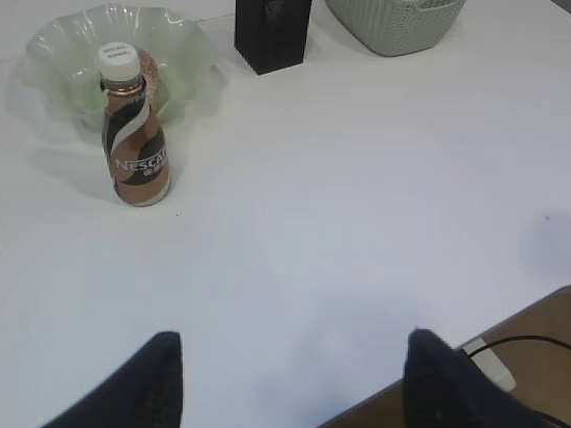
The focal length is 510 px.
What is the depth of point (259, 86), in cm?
66.7
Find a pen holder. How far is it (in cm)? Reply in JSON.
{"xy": [271, 26], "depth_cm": 63.6}
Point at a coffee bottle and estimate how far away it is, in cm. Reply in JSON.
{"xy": [133, 137], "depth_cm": 45.8}
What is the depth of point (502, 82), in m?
0.717
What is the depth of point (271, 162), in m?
0.584
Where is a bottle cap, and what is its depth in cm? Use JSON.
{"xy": [116, 57], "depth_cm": 41.2}
